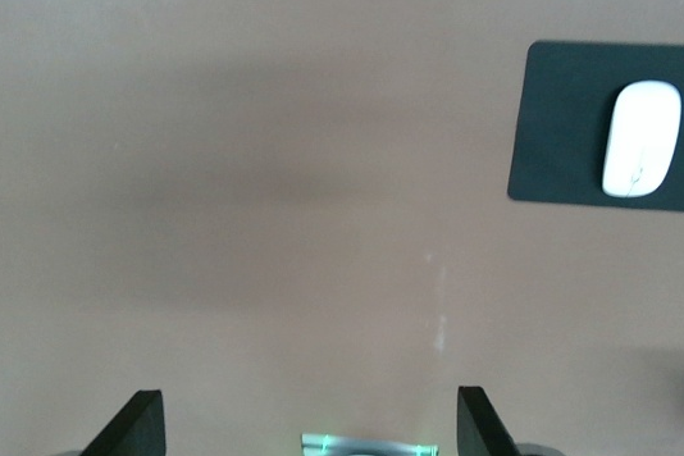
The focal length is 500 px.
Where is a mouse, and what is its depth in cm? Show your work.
Position in the image: (641, 140)
Edge pixels: (632, 196), (653, 81)
Apparent size = √((653 − 632)² + (196 − 81)²) = 117 px
Real size ≈ 11.3 cm
Distance = focal length × real size / apparent size = 500 × 11.3 / 117 = 48.3 cm
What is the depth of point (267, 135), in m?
0.533
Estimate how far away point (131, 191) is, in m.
0.586
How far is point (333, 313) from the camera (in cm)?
62.1
